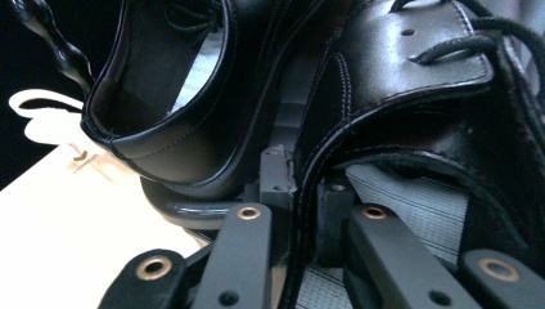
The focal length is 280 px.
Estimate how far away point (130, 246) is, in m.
0.302
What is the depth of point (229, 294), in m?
0.049
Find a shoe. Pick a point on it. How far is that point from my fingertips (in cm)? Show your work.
Where the fingertips would meet: pixel (293, 170), depth ≈ 11.2 cm
Shoe: pixel (192, 147), depth ≈ 14.4 cm
Forward = object depth - fingertip depth = 14.4 - 11.2 = 3.2 cm
Right of the fingertips ≈ -5.0 cm
Down from the fingertips ≈ -1.0 cm
Straight-line distance = sqrt(forward^2 + right^2 + down^2) = sqrt(3.2^2 + (-5.0)^2 + (-1.0)^2) = 6.0 cm
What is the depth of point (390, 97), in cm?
7.5
